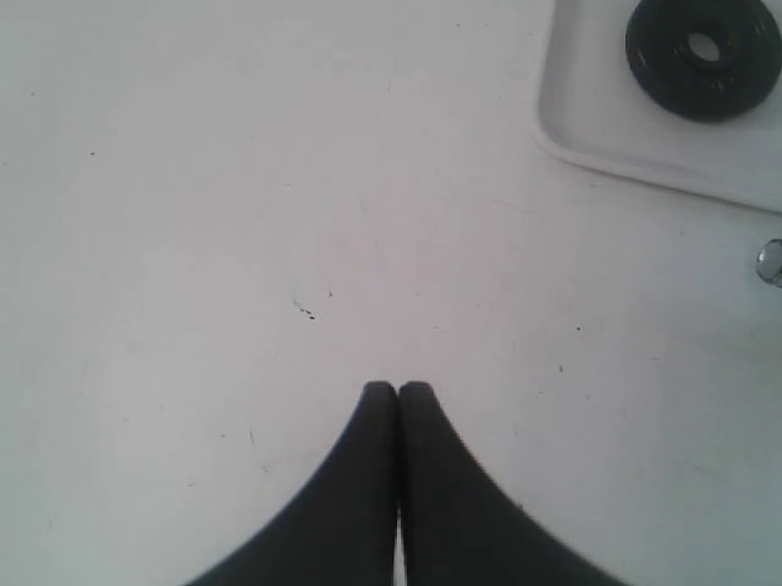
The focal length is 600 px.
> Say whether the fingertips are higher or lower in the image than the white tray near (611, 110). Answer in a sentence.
The fingertips are lower in the image.
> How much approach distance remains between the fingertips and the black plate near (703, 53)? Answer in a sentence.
The approach depth from the fingertips to the black plate is about 29.4 centimeters.
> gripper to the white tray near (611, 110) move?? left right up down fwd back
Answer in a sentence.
Getting the fingertips onto the white tray requires moving 13.4 centimeters to the right, 3.1 centimeters up and 27.9 centimeters forward.
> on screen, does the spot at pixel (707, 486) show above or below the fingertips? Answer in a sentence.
In the image, the spot at pixel (707, 486) is below the fingertips.
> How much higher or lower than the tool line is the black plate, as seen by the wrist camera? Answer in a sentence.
The TCP, moving up or down in the tool frame to center on the black plate, needs to go 6.3 centimeters up.
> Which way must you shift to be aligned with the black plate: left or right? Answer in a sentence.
The black plate lies to the gripper's right.
